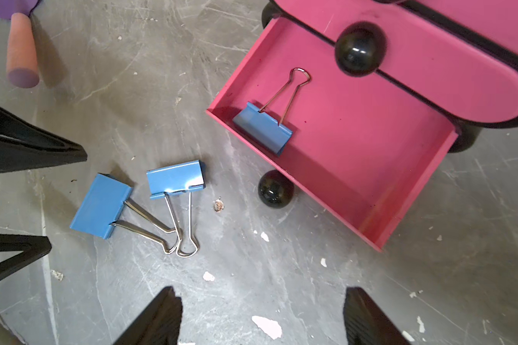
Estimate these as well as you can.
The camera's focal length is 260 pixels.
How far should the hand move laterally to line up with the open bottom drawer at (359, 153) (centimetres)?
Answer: right by 9.1
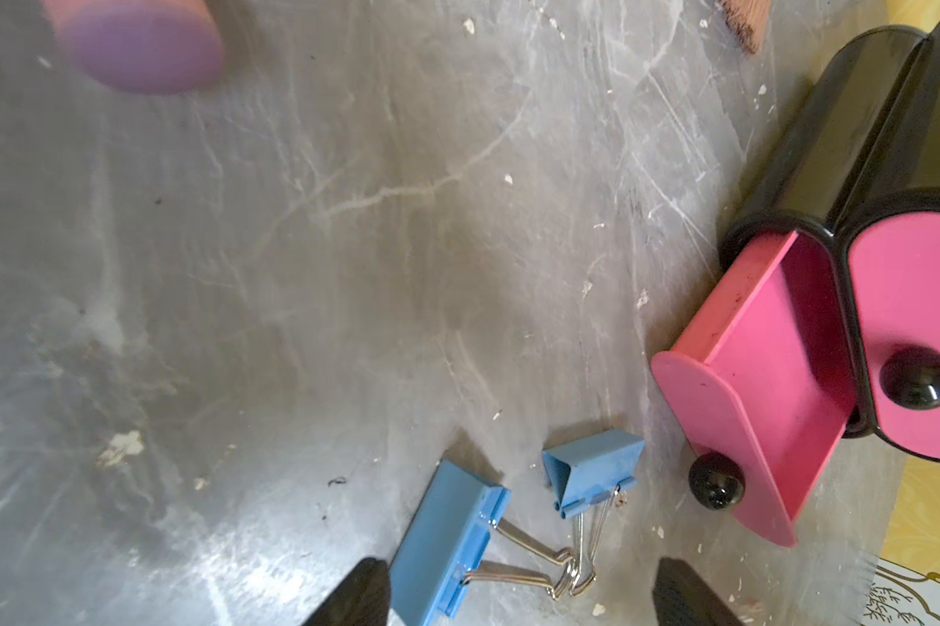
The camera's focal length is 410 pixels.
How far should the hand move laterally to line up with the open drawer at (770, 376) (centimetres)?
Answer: right by 18.5
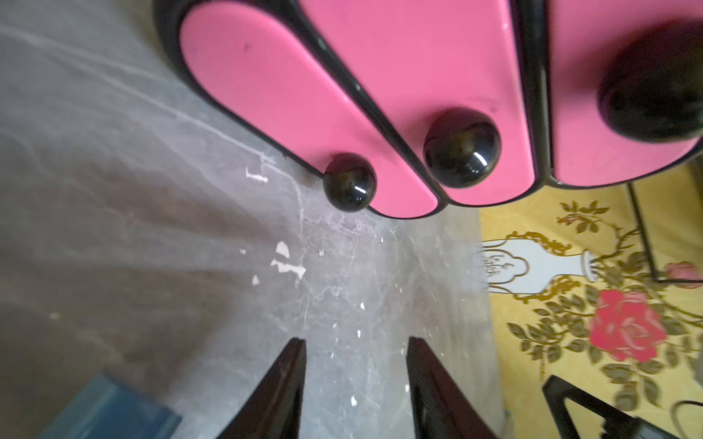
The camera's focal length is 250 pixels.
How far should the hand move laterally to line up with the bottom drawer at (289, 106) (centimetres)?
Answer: left by 2.8
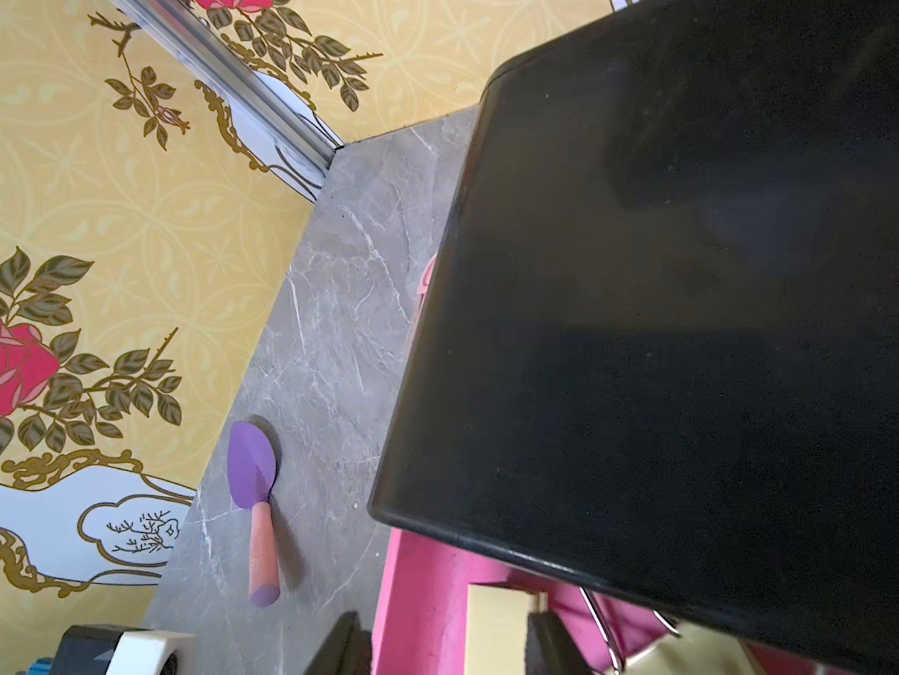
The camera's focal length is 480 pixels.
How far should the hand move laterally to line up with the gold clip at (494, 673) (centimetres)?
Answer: right by 1.9
